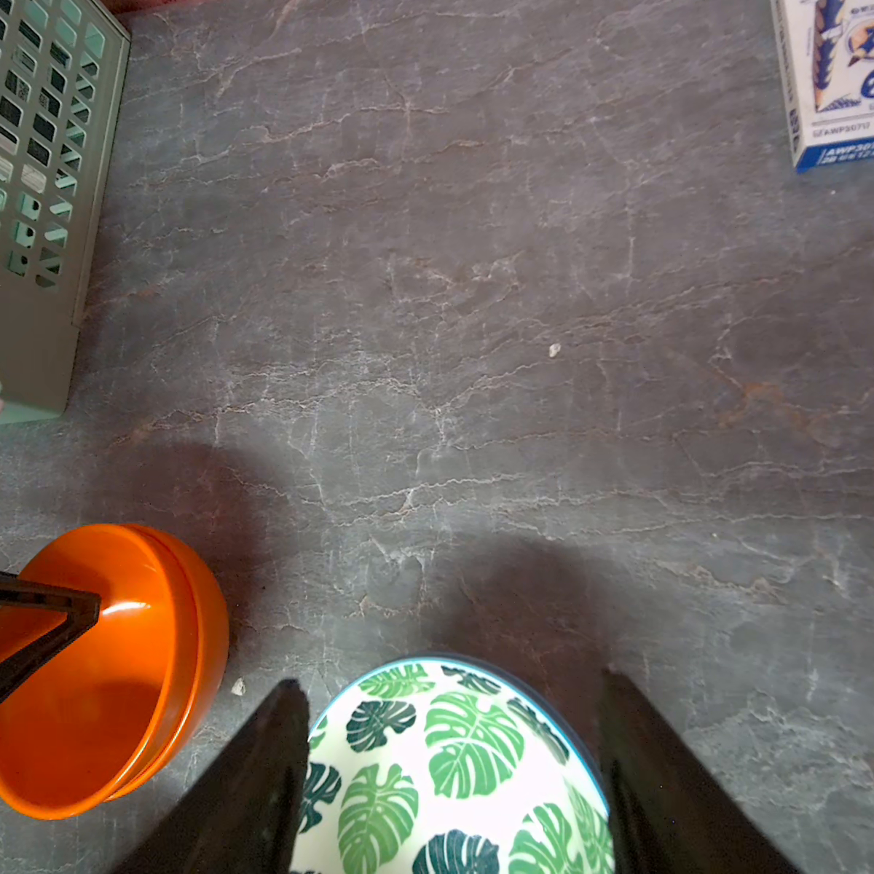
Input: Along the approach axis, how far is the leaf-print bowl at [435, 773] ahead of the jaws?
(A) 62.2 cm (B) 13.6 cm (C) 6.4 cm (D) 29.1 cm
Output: (C) 6.4 cm
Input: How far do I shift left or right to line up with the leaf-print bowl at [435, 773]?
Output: Left 0.5 cm
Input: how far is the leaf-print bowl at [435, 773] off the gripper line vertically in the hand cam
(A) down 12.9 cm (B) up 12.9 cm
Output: (A) down 12.9 cm
